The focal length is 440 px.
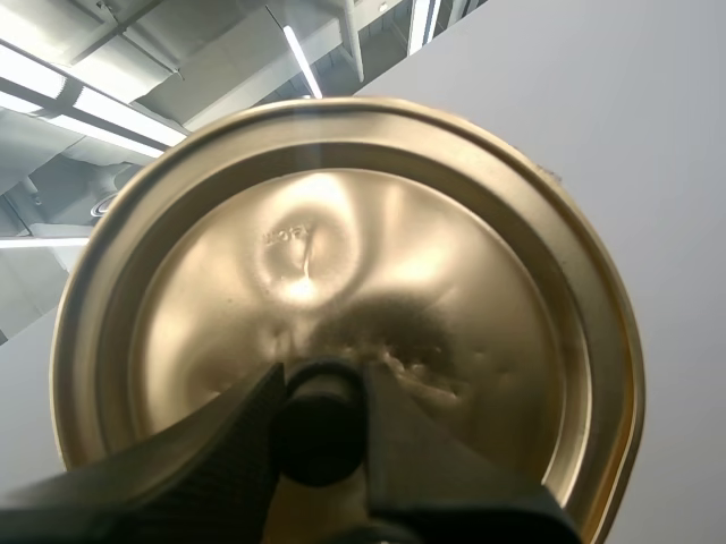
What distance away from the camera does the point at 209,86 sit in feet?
6.705

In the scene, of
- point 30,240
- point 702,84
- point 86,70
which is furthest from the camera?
point 30,240

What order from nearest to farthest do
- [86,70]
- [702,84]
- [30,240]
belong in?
[702,84] → [86,70] → [30,240]

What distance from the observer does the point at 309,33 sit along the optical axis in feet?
6.891

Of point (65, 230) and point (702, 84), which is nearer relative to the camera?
point (702, 84)

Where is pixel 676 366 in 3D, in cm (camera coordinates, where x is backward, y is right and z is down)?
(-34.4, 24.0, 7.6)

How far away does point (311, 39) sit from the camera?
214.0 cm

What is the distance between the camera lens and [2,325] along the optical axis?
2.096 metres

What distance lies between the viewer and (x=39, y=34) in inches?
58.86

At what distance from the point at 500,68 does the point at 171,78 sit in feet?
6.512

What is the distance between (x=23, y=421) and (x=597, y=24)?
0.506 meters

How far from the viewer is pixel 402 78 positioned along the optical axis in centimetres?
31.1

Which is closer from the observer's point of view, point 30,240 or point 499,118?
point 499,118

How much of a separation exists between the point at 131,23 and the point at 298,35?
743 mm

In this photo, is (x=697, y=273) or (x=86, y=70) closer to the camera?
(x=697, y=273)

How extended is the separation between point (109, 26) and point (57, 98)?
0.397 metres

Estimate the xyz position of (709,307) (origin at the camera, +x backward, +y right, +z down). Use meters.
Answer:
(-0.321, 0.249, 0.027)

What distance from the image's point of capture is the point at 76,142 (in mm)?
1829

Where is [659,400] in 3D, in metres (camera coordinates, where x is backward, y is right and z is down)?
(-0.348, 0.230, 0.104)

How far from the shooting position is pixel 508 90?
1.013ft

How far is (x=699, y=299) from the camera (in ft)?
1.050

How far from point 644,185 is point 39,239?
8.560ft

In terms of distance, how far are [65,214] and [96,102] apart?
88.5cm
